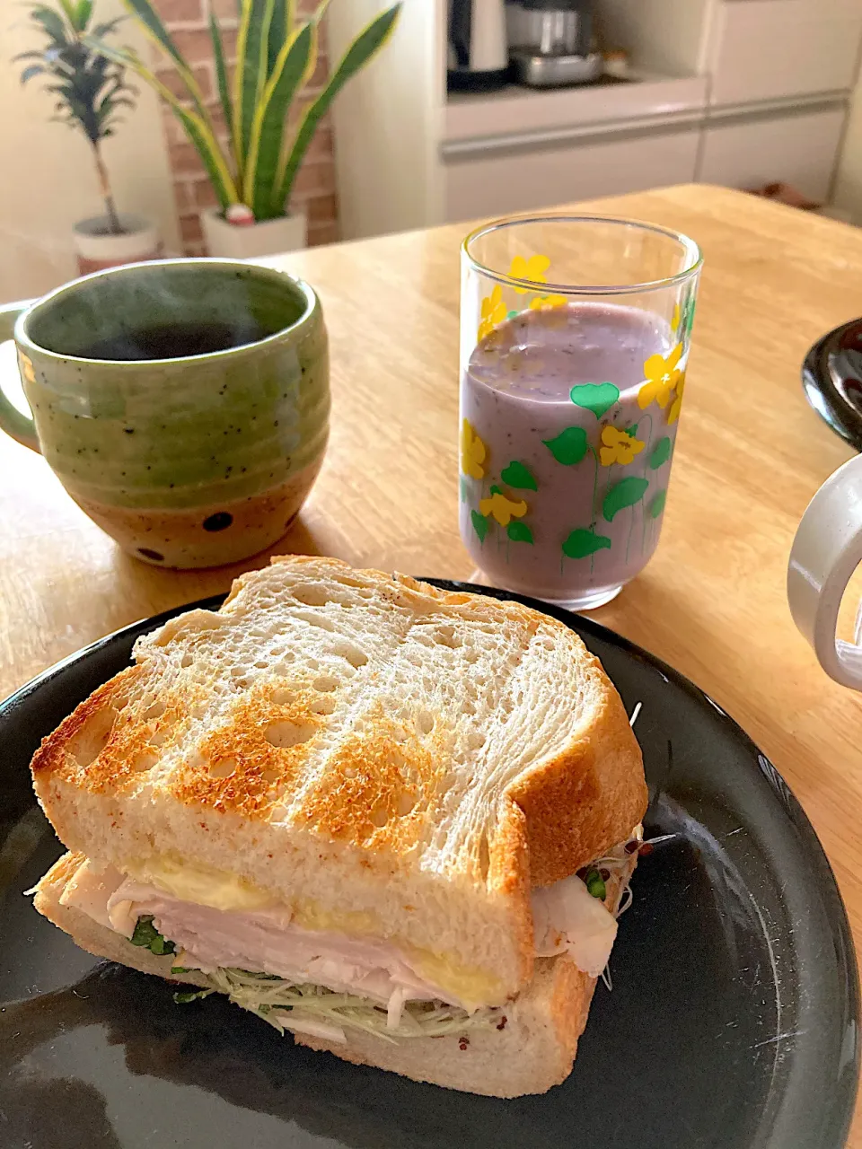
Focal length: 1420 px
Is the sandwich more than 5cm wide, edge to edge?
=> Yep
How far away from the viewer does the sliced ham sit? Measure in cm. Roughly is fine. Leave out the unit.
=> 29
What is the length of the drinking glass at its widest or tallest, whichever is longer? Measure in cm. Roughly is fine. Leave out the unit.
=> 9
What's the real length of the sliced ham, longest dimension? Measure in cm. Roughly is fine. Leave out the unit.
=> 11
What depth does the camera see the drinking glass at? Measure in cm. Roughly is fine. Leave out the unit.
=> 34
